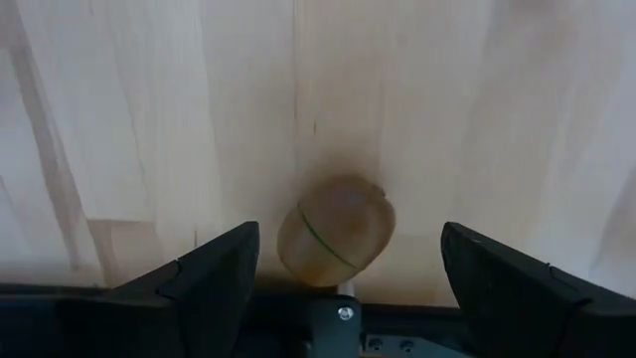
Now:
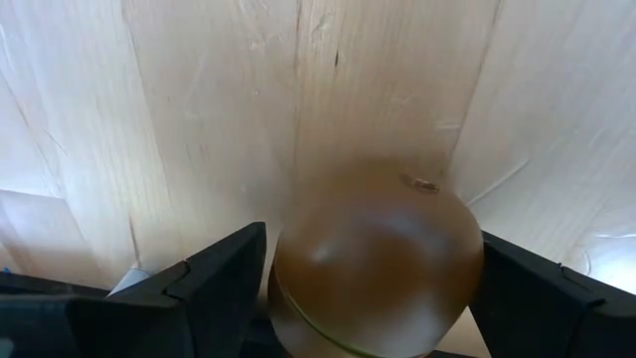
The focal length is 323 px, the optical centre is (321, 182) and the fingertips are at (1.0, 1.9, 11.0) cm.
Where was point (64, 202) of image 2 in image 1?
[152, 224]
